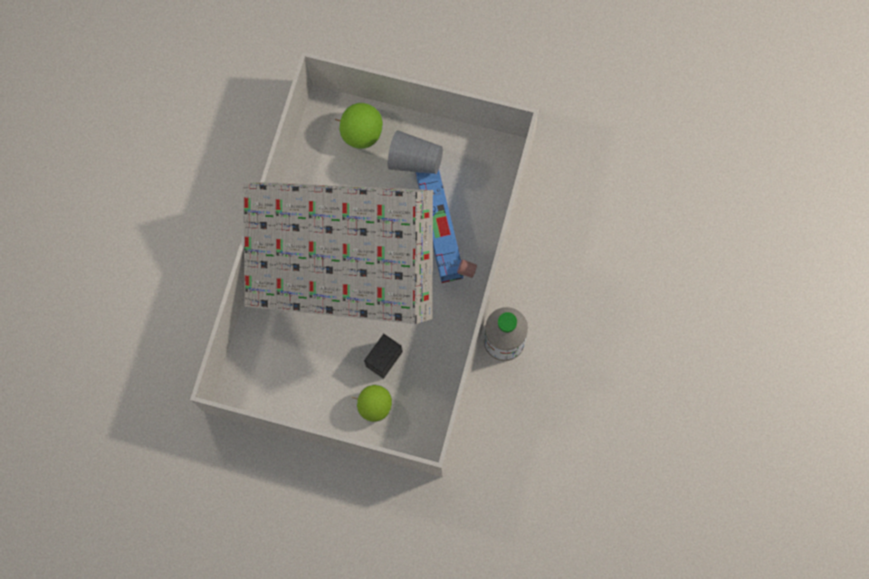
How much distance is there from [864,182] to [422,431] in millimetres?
854

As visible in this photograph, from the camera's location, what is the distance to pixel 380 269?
1.963 metres

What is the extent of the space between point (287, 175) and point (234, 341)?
299 mm

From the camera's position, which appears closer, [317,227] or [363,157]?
[317,227]

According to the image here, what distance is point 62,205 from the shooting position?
88.02 inches

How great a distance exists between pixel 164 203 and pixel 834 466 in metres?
1.182

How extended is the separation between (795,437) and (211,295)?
978mm

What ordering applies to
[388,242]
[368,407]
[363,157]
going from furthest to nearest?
[363,157]
[368,407]
[388,242]

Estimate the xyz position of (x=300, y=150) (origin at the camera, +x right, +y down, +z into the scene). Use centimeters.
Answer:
(-22.9, -23.7, 225.1)

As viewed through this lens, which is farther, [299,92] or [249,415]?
[299,92]

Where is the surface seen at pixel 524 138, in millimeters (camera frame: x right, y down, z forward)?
(154, -257, 2250)

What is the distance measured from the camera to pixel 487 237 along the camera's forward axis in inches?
86.85

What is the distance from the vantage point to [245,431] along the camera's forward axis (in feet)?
6.996

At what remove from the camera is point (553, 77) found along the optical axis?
2281mm

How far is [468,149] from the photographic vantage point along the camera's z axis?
2.247m

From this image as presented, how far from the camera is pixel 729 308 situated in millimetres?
2171

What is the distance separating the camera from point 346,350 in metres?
2.161
